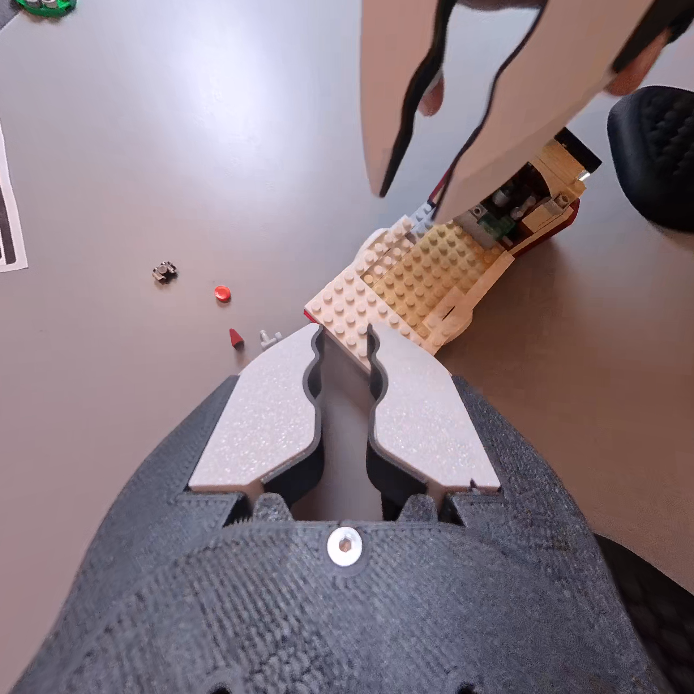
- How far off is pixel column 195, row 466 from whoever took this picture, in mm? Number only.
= 67
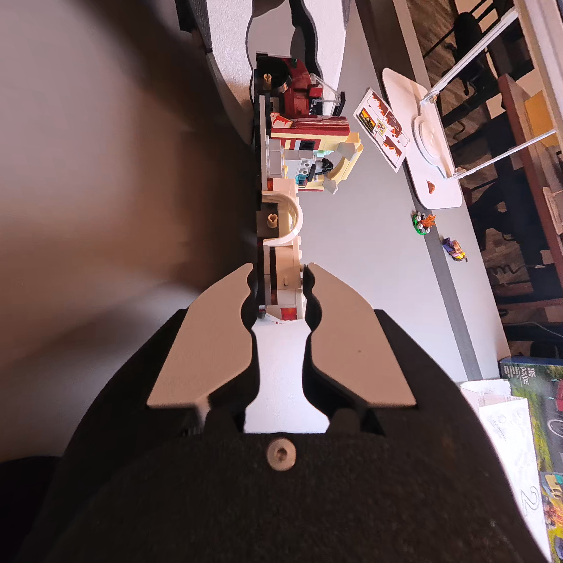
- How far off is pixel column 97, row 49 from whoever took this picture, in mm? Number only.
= 159
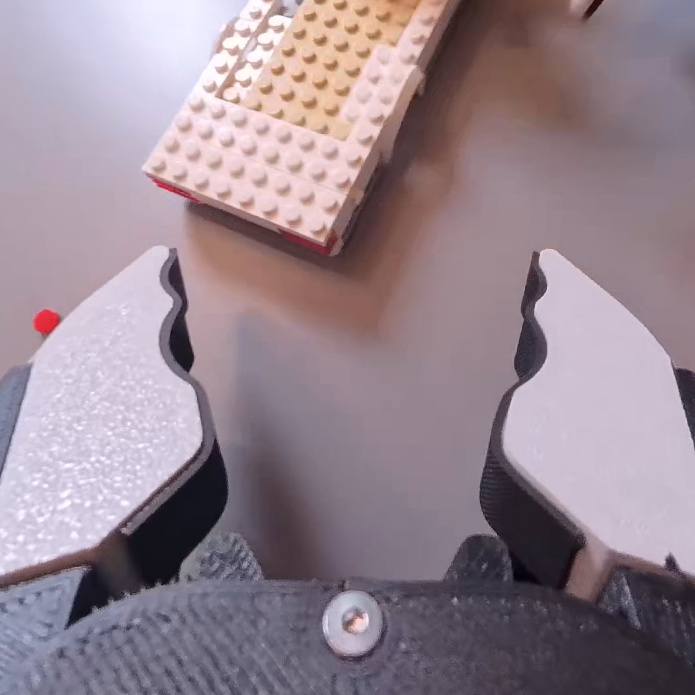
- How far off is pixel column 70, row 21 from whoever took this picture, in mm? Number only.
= 196
